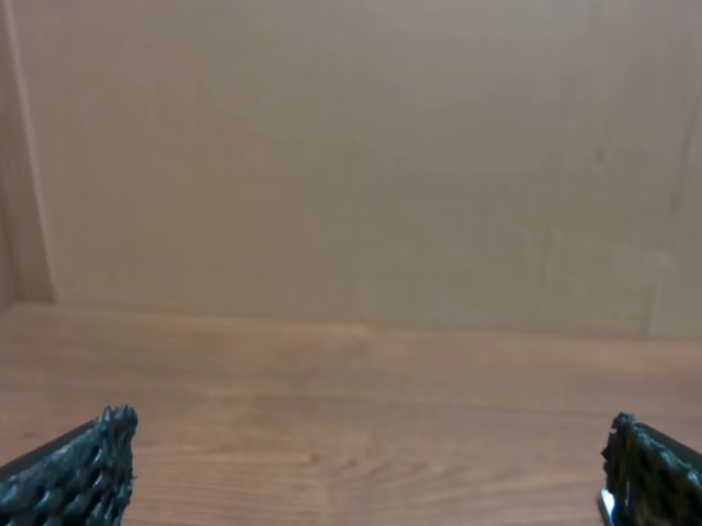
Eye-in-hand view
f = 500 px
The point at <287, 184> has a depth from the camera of 62.3cm.
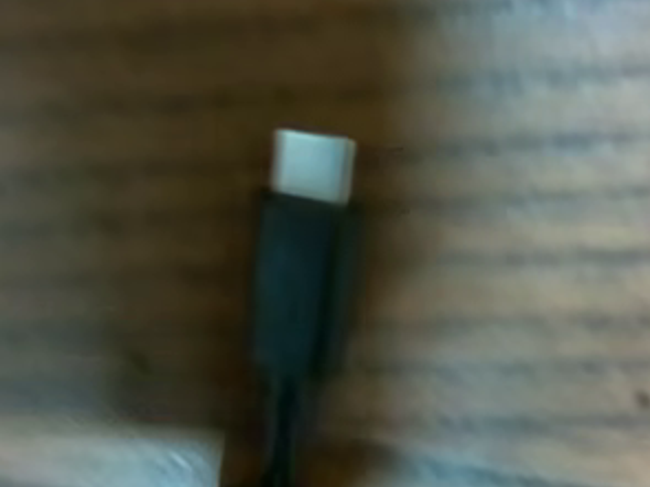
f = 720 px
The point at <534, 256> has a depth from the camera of 8.5cm.
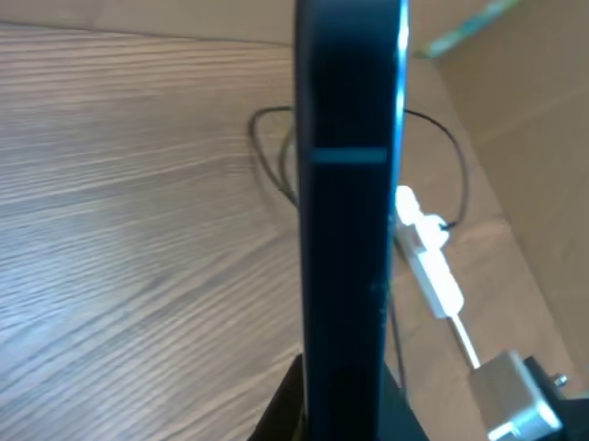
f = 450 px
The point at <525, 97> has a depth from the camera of 84.8cm.
